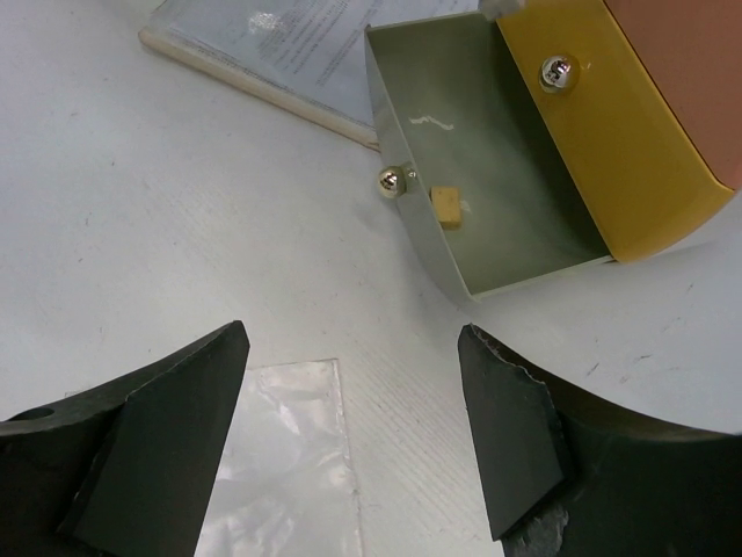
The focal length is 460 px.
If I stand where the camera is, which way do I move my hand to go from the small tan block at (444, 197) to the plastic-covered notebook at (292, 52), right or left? left
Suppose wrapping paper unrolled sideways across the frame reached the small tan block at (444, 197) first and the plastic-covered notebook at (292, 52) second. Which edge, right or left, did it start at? right
